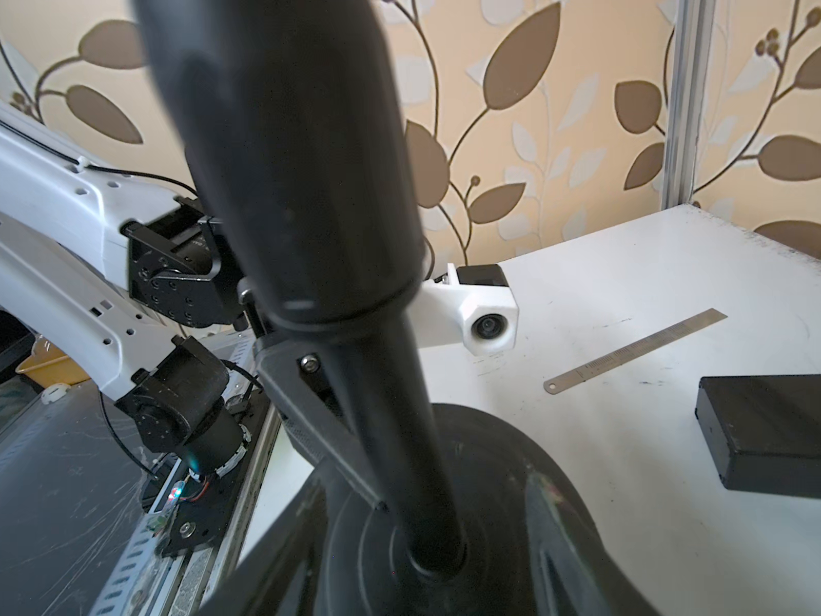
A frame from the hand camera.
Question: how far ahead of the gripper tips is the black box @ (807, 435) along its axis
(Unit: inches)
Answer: Approximately 4.4 inches.

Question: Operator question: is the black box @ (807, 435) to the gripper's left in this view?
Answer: No

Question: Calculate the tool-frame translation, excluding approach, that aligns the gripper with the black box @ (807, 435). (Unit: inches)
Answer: Right: 10.4 inches, down: 3.7 inches.

